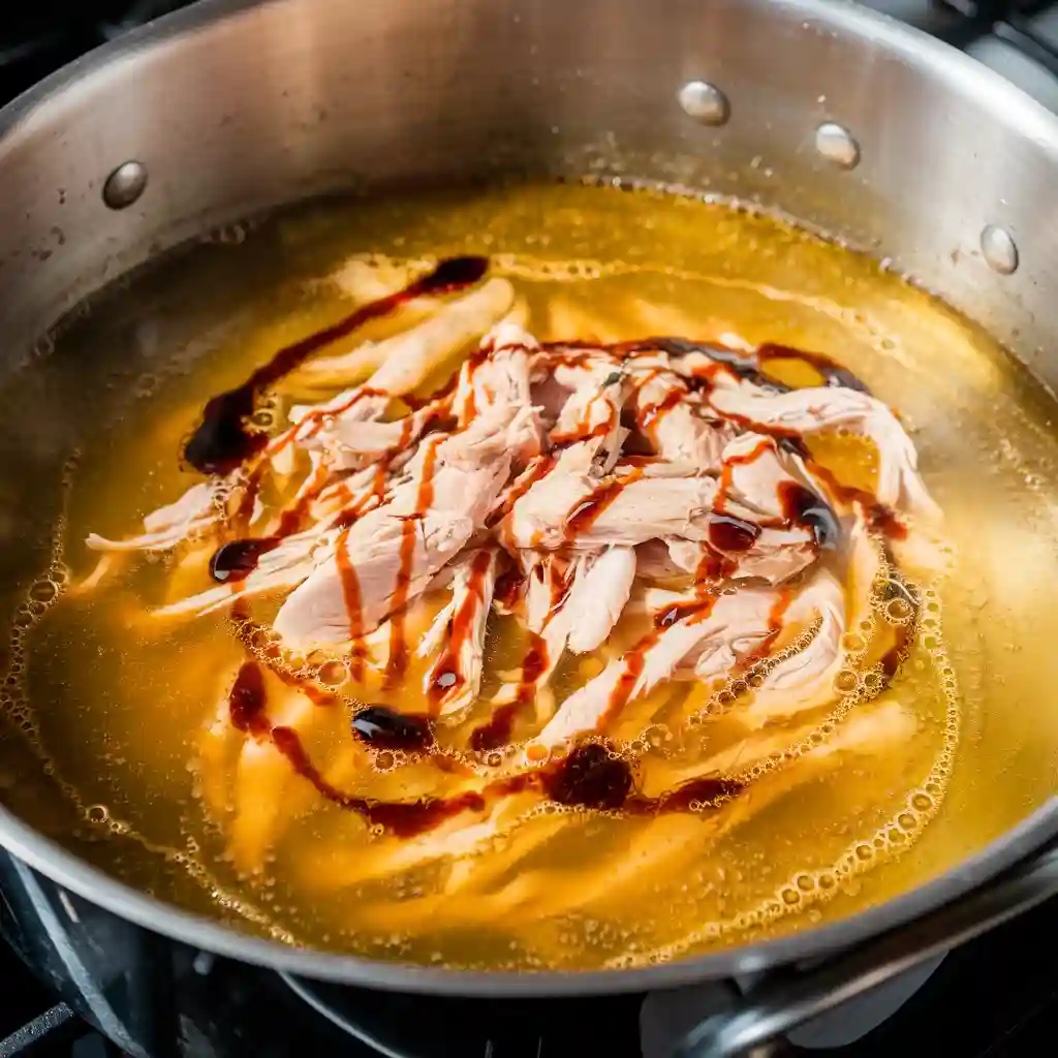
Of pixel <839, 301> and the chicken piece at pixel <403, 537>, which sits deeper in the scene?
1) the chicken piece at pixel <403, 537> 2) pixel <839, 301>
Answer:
2
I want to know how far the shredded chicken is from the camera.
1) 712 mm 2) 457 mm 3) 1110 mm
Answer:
2
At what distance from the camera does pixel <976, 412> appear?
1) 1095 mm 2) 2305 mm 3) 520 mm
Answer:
3
